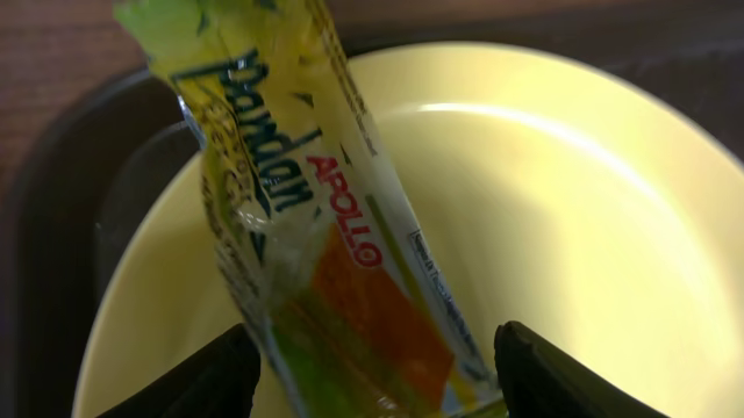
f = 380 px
Report the 3D vector pointing from the gripper's fingertips to the green-and-orange wrapper. Axes: x right, y down, z forward. Units: mm.
Answer: (-3, -5, -5)
